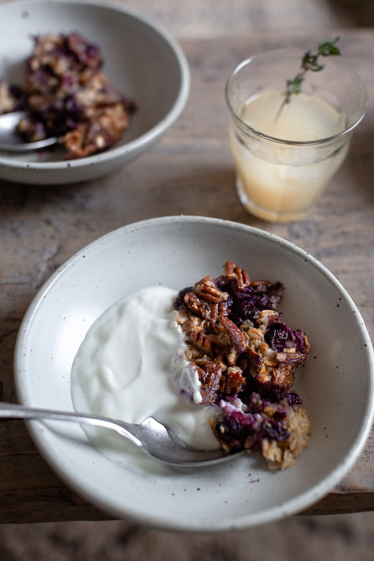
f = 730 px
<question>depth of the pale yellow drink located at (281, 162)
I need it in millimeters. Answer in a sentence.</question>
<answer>The pale yellow drink located at (281, 162) is at a depth of 423 millimeters.</answer>
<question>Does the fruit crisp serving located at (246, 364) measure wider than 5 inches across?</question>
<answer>no</answer>
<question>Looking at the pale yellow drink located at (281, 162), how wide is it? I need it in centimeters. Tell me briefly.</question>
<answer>The pale yellow drink located at (281, 162) measures 6.7 centimeters across.</answer>
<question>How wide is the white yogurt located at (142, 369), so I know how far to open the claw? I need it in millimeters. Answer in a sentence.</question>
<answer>The real-world width of the white yogurt located at (142, 369) is close to 83 millimeters.</answer>
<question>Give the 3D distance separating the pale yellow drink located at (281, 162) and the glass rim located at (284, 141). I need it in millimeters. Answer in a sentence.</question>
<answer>The direct distance between the pale yellow drink located at (281, 162) and the glass rim located at (284, 141) works out to 23 millimeters.</answer>
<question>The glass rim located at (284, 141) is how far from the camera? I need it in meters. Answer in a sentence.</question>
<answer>The distance from the camera to the glass rim located at (284, 141) is 0.402 meters.</answer>
